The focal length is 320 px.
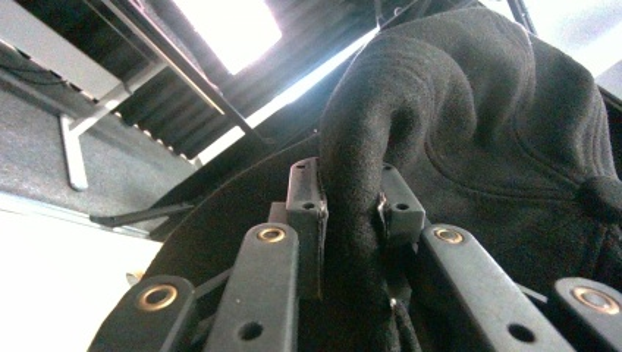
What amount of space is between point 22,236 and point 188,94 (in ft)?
6.35

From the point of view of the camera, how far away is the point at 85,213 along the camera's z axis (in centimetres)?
128.6

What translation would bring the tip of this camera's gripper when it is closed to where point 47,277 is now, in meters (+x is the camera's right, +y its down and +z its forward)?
(-0.321, 0.113, 0.260)

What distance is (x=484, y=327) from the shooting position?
0.05m

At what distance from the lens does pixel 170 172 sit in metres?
2.16

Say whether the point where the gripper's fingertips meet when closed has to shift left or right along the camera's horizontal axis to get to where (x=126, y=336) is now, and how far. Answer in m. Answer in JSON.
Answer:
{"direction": "left", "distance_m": 0.038}

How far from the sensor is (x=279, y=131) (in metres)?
1.23

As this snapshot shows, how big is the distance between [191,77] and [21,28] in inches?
31.30

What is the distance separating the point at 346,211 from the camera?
8.4cm

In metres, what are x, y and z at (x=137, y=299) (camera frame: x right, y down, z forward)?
(-0.031, 0.022, 0.057)

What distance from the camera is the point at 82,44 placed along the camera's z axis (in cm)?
157.4

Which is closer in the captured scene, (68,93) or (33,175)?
(33,175)

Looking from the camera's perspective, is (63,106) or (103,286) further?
(63,106)

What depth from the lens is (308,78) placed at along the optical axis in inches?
95.01

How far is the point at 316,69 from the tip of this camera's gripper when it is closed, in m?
2.44

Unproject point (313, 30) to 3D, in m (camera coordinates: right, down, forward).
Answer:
(0.014, -1.012, 2.195)

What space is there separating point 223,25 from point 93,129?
0.91 m

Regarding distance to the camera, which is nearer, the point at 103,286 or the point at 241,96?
the point at 103,286

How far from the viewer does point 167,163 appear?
2204 mm

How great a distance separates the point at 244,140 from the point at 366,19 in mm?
1574

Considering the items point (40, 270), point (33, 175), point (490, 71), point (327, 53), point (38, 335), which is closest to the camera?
point (490, 71)

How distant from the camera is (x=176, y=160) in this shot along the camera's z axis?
2365mm

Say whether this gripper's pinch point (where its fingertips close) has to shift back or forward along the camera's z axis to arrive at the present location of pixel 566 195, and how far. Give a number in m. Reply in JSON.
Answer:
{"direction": "forward", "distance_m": 0.053}

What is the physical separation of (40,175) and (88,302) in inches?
44.59

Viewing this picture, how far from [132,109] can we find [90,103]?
269 millimetres

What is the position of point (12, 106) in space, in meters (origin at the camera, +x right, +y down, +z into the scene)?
(-1.250, -0.293, 1.324)

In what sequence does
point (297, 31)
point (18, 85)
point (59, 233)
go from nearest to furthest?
point (59, 233), point (18, 85), point (297, 31)
